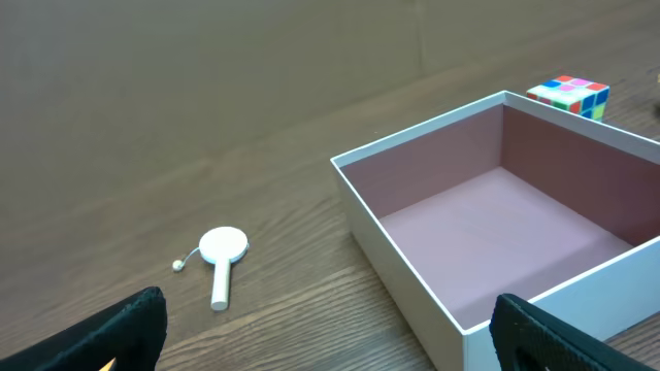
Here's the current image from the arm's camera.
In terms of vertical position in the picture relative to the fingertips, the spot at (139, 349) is further down.
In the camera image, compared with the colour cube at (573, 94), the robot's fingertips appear lower.
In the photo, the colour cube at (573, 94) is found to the right of the gripper.
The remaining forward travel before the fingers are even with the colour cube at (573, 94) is 0.296 m.
